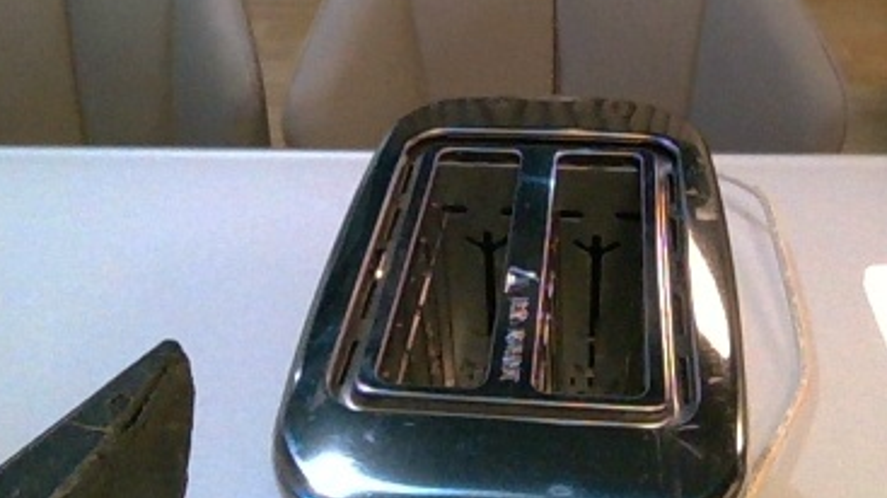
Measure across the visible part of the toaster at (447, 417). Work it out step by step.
Actual span ≈ 14.9 cm
Edge pixels: (279, 417), (750, 417)
Apparent span = 750 − 279 = 471 px
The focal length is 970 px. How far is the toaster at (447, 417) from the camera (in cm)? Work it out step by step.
Depth = focal length × actual span / apparent span = 970 × 14.9 / 471 = 30.7 cm
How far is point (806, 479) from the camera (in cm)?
50.7
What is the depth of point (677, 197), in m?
0.402
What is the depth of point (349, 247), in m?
0.378
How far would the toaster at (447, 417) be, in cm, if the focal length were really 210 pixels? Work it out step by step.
Depth = focal length × actual span / apparent span = 210 × 14.9 / 471 = 6.6 cm
